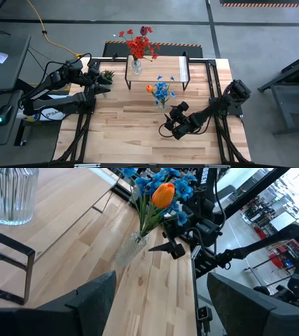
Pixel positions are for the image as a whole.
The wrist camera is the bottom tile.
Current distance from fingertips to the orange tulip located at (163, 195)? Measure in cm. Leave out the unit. 19.2
